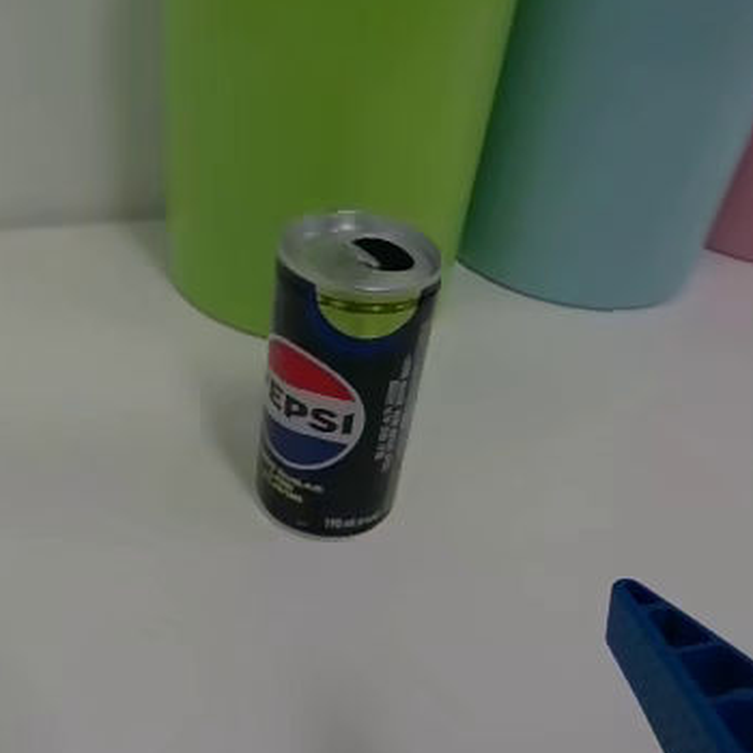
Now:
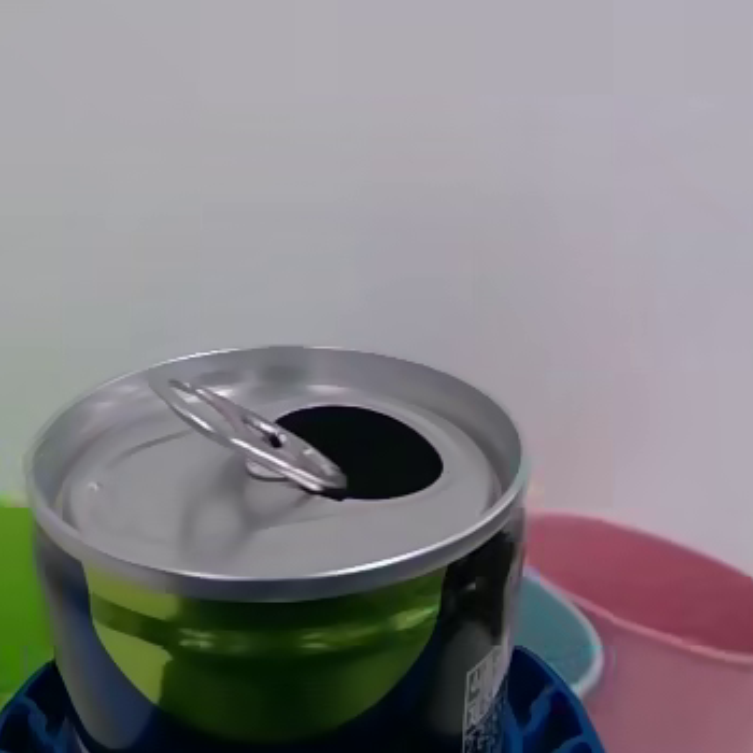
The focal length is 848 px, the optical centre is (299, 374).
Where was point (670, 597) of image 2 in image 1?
out of view
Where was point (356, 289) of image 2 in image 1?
out of view
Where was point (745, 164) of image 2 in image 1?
out of view
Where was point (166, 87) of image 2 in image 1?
out of view
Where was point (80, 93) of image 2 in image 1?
out of view
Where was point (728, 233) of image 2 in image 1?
out of view
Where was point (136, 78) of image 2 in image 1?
out of view
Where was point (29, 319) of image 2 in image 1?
out of view
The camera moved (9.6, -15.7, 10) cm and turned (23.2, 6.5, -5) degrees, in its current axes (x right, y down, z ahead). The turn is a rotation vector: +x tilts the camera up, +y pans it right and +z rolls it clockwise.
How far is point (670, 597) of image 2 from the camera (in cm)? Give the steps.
Same point in image 1: out of view, so can't triangulate
Depth ≈ 50.9 cm
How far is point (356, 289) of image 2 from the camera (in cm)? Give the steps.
Same point in image 1: out of view, so can't triangulate
Depth ≈ 42.7 cm
